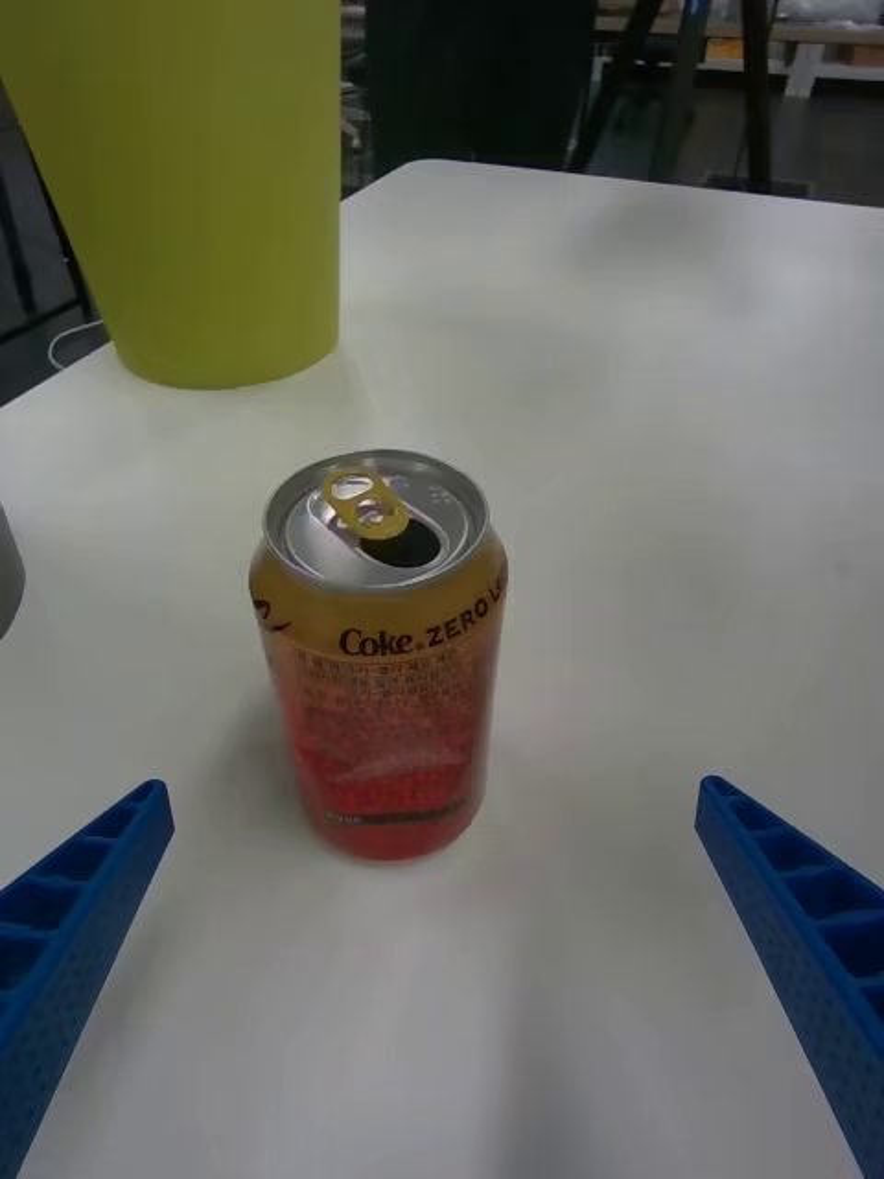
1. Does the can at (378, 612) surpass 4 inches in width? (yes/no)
No
